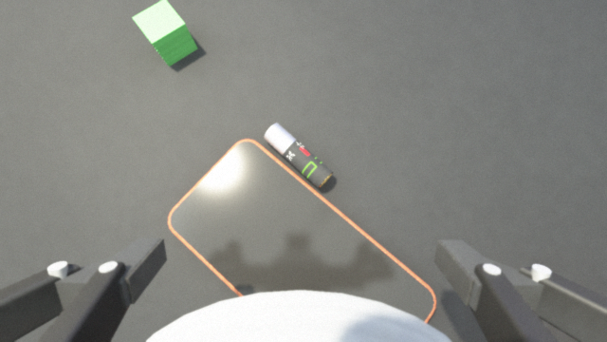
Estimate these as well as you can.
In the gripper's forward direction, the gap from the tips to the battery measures 83mm.
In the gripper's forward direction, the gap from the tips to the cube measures 115mm.
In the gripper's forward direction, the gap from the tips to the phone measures 61mm.
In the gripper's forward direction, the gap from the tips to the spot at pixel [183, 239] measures 59mm.
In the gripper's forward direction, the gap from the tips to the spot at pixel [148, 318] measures 42mm.
